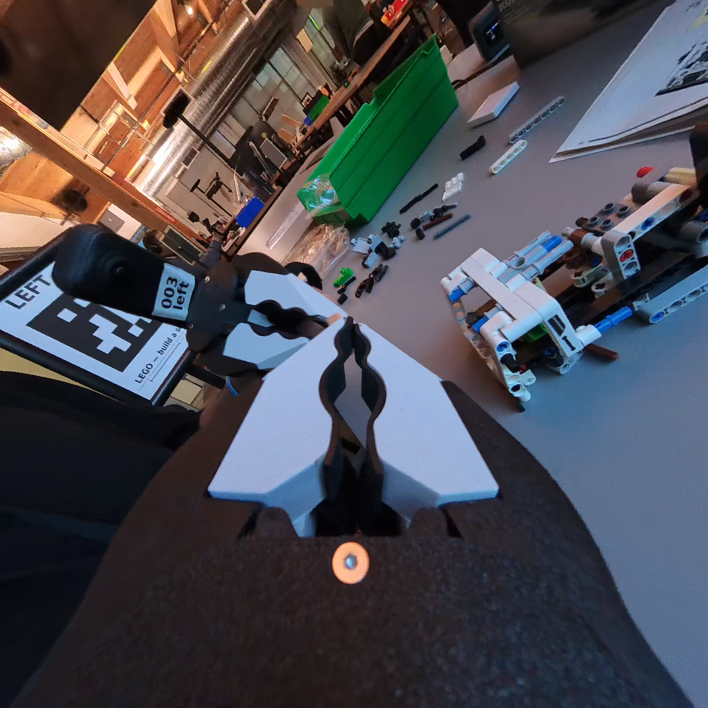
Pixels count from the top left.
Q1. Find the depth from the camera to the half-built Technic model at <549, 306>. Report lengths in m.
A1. Around 0.128 m.

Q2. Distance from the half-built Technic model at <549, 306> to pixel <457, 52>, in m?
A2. Around 4.915 m.

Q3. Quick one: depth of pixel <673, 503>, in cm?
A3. Around 11.6 cm.

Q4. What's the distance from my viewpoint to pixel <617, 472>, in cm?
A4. Around 13.2 cm.

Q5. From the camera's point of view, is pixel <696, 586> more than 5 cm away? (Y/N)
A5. Y.

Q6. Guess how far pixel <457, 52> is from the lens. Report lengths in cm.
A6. Around 346.3 cm.

